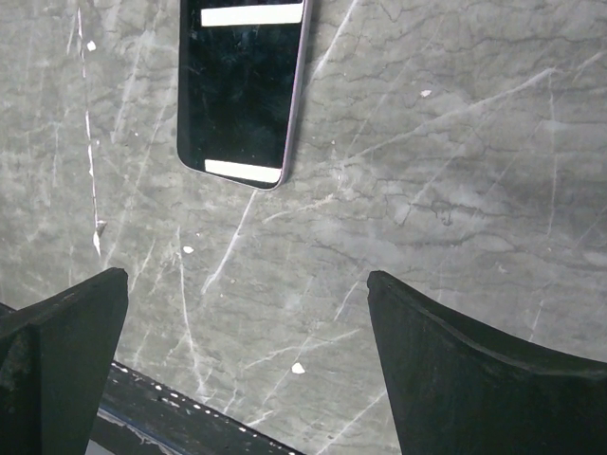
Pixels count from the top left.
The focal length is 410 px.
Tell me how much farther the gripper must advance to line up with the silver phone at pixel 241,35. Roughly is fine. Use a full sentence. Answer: Along where the gripper points, the separation between its tips and the silver phone at pixel 241,35 is 5 in.
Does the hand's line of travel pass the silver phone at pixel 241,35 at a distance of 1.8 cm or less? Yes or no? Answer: No.
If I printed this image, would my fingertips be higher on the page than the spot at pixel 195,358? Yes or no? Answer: Yes.
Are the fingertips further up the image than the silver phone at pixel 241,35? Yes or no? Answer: No.
